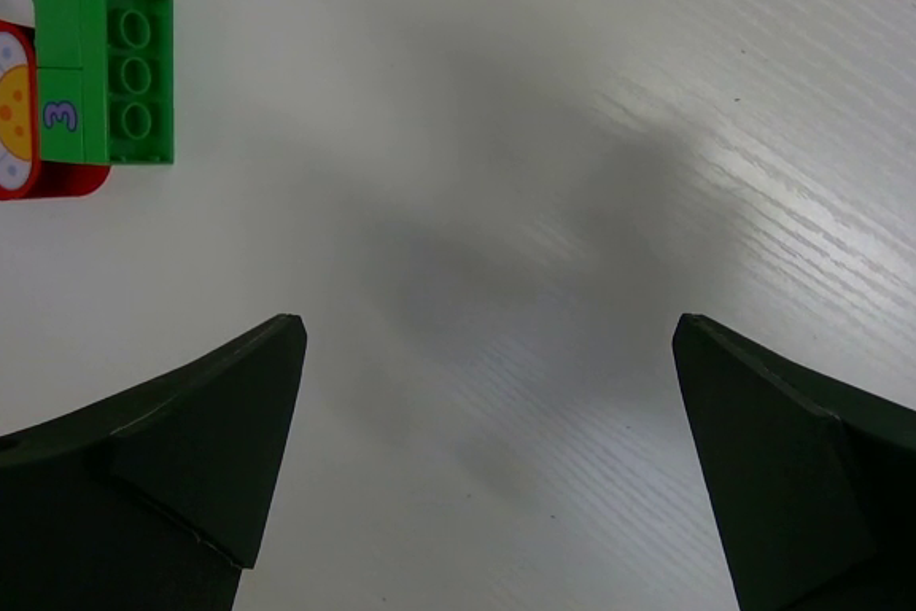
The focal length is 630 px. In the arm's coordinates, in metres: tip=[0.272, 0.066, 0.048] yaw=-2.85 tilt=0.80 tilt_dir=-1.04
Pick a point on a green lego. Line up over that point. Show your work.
Green lego: pixel (102, 19)
Going straight down, the gripper lands at: (533, 292)
Offset right in the image ≈ -0.138 m
Offset up in the image ≈ 0.090 m
Image right, in the arm's axes = (cos(yaw), sin(yaw)) = (cos(-2.85), sin(-2.85)) = (-0.958, -0.287)
Image up, in the arm's axes = (-sin(yaw), cos(yaw)) = (0.287, -0.958)
Move = offset right · image right + offset up · image up = -0.138 · (-0.958, -0.287) + 0.090 · (0.287, -0.958) = (0.158, -0.047) m
Goal = tip + move = (0.272, 0.066) + (0.158, -0.047) = (0.430, 0.019) m
Distance to move = √(0.158² + (-0.047)²) = 0.165 m
Lined up to begin with (within 0.02 m)? 0.165 ≥ 0.02, so no
